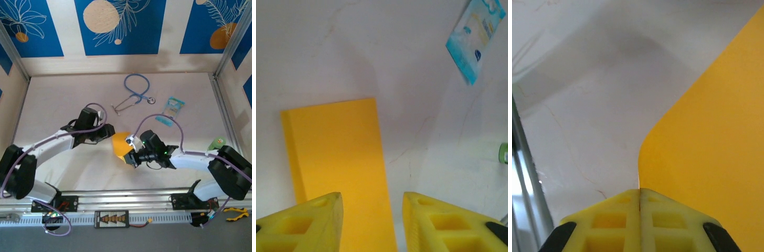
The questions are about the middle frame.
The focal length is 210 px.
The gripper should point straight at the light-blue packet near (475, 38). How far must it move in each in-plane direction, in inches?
right 6.7 inches, then up 2.2 inches
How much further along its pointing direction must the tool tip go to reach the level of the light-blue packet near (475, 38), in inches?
roughly 11.5 inches
